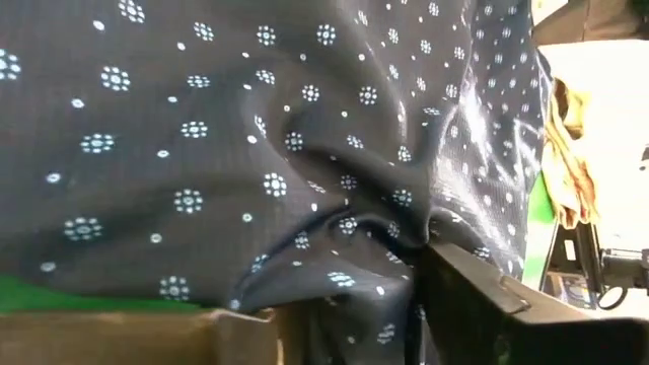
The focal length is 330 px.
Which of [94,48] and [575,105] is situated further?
[575,105]

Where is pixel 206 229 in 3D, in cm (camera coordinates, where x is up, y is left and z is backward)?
(-1.0, 2.8, -7.6)

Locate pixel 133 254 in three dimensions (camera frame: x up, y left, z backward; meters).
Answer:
(-0.016, 0.043, -0.073)

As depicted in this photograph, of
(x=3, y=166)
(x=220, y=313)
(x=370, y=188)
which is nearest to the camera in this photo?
(x=220, y=313)

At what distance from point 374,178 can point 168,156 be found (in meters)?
0.056

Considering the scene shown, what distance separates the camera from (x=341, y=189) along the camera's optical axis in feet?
0.321

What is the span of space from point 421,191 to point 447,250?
0.020m

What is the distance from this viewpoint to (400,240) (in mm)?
92

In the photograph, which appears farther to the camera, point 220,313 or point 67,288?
point 67,288

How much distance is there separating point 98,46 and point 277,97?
4.6cm

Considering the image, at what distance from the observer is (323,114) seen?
0.346ft

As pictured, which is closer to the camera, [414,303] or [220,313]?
[220,313]

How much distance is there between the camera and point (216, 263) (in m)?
0.074

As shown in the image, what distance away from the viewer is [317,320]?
80 mm

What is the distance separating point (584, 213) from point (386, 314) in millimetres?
478

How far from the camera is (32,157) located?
0.068m

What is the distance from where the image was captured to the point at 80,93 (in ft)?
0.247

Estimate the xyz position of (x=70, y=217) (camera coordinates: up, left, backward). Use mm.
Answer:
(-7, 54, -68)

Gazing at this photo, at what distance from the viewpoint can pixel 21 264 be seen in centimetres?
6.6

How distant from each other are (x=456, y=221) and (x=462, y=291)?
0.119 feet

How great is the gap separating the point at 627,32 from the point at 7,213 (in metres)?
0.319

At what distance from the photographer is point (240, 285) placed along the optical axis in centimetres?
6.7

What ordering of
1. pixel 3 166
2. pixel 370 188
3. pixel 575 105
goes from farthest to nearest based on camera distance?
pixel 575 105 → pixel 370 188 → pixel 3 166
